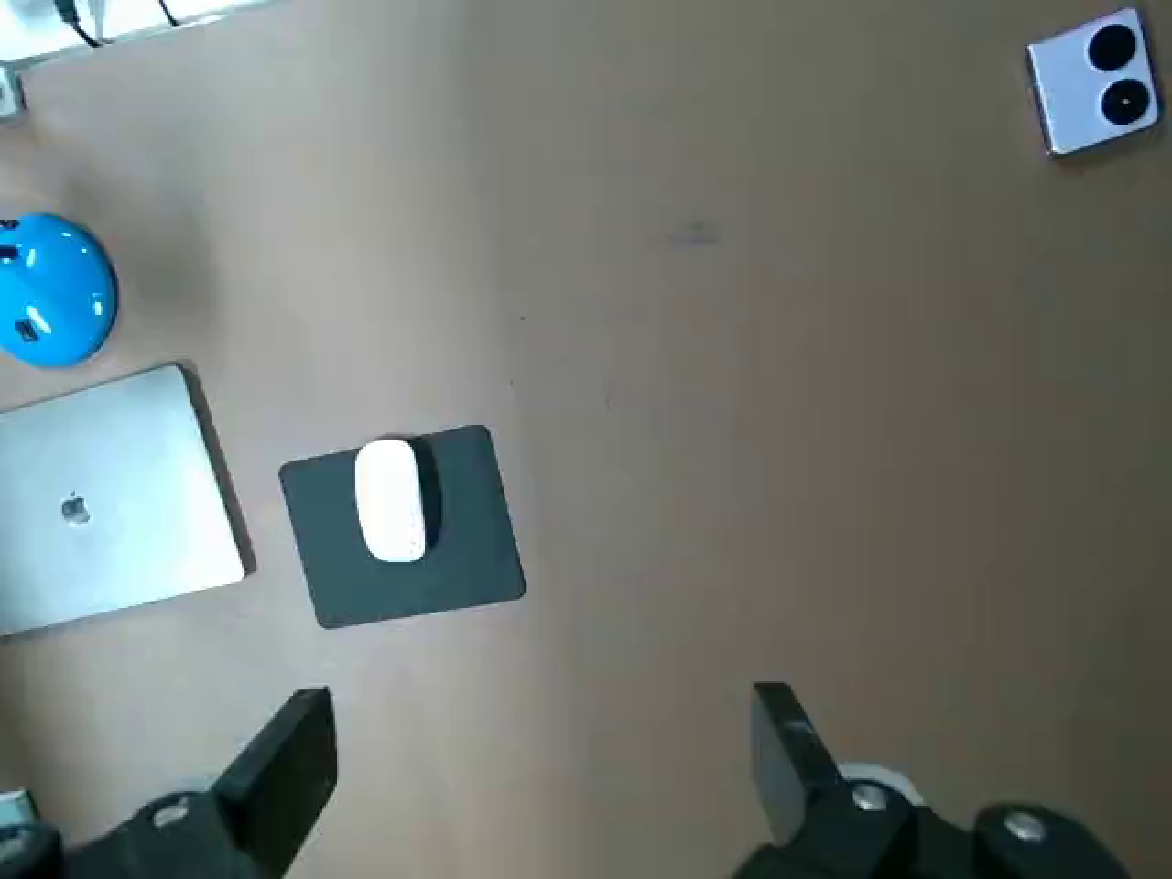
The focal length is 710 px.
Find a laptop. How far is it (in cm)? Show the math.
Pixel: (116, 522)
Edges: (73, 393), (124, 607)
Size in pixels = √((124 - 73)² + (607 - 393)²) = 220 px
Physical size ≈ 21.3 cm
Distance = focal length × physical size / size in pixels = 710 × 21.3 / 220 = 68.7 cm
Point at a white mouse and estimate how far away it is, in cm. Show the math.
Pixel: (389, 495)
Edges: (381, 439), (396, 561)
Size in pixels = √((396 - 381)² + (561 - 439)²) = 123 px
Physical size ≈ 11.1 cm
Distance = focal length × physical size / size in pixels = 710 × 11.1 / 123 = 64.1 cm
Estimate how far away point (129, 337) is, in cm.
65.6
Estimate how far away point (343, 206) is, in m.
0.612
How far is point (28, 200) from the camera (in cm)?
64.9
